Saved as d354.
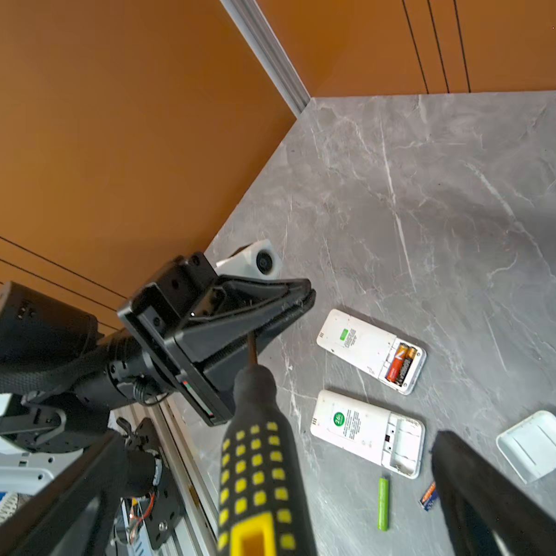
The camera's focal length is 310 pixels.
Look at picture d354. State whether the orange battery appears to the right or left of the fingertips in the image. right
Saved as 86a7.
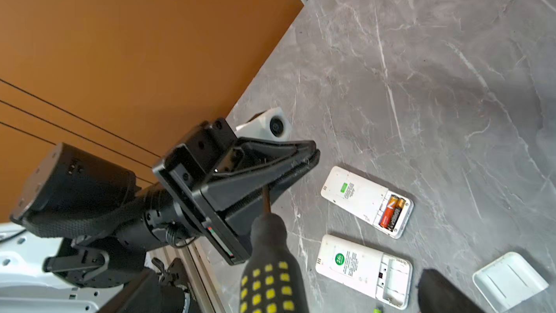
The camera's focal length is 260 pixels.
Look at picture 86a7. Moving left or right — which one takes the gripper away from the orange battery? left
